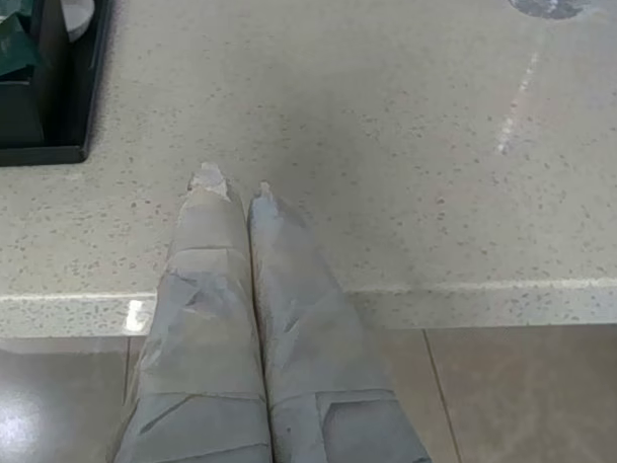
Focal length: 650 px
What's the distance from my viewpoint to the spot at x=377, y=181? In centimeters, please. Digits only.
38.2
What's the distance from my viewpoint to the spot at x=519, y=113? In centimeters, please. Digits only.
43.7
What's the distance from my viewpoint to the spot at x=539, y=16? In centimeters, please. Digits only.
51.9
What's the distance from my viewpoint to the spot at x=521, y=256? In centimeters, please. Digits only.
35.5
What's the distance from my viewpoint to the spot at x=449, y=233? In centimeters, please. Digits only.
36.0
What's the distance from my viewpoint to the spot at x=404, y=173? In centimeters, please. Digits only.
38.9
